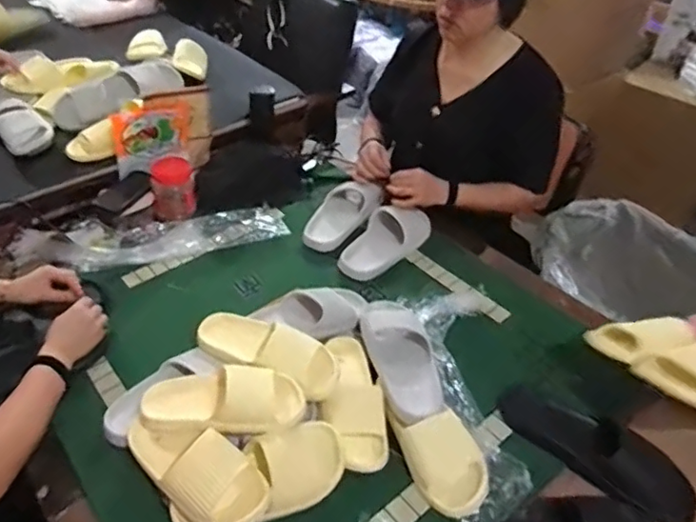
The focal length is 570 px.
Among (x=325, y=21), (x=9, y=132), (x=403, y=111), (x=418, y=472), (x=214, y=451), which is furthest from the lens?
(x=325, y=21)

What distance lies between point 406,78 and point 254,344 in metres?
0.715

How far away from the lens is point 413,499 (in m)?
0.823

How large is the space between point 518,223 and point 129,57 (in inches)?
42.87

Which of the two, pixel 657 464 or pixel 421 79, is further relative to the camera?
pixel 421 79

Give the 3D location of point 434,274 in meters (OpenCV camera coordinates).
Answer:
(0.162, 0.022, 1.154)

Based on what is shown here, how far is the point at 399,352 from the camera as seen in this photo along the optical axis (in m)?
0.954

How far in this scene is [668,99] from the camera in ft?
5.999

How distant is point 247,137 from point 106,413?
75.9 centimetres

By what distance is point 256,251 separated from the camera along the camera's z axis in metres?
1.160

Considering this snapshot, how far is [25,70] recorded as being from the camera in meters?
1.357

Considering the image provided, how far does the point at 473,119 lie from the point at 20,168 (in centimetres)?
97.4

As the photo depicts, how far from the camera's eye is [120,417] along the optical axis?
2.795 feet

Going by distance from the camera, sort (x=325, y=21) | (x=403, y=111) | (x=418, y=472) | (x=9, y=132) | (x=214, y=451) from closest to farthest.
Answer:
(x=214, y=451) → (x=418, y=472) → (x=9, y=132) → (x=403, y=111) → (x=325, y=21)

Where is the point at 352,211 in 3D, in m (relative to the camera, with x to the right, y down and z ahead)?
(0.005, -0.109, 1.242)

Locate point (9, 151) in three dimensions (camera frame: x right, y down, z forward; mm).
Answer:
(-738, -237, 1147)

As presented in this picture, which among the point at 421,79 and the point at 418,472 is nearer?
the point at 418,472

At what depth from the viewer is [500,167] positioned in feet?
3.993

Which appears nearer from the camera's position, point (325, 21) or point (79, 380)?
point (79, 380)

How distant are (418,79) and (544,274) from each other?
0.493m

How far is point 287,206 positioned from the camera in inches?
49.81

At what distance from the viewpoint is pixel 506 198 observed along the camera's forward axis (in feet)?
4.155

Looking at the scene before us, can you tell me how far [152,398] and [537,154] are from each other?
86.2 cm
